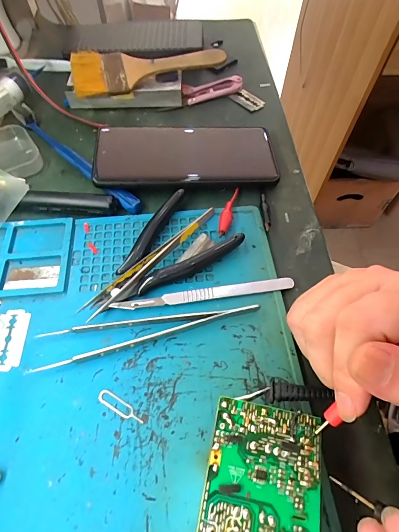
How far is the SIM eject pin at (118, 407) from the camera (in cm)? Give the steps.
Opposite edges: (99, 393), (143, 423)
Real size across the line of sight ≈ 3.3 cm
Size in pixels = √((143 − 99)² + (423 − 393)²) = 53 px
Focal length ≈ 310 px
Distance = focal length × real size ÷ size in pixels = 310 × 3.3 ÷ 53 = 19.3 cm
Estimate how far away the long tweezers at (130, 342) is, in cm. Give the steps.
Opposite edges: (32, 371), (258, 304)
Real size across the line of sight ≈ 16.3 cm
Size in pixels = √((258 − 32)² + (371 − 304)²) = 236 px
Distance = focal length × real size ÷ size in pixels = 310 × 16.3 ÷ 236 = 21.4 cm
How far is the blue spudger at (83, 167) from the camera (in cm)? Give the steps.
Opposite edges: (32, 121), (140, 211)
Real size across the line of sight ≈ 13.4 cm
Size in pixels = √((140 − 32)² + (211 − 121)²) = 141 px
Distance = focal length × real size ÷ size in pixels = 310 × 13.4 ÷ 141 = 29.5 cm
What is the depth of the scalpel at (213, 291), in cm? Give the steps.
Opposite edges: (112, 307), (294, 282)
Real size across the line of sight ≈ 13.5 cm
Size in pixels = √((294 − 112)² + (307 − 282)²) = 184 px
Distance = focal length × real size ÷ size in pixels = 310 × 13.5 ÷ 184 = 22.7 cm
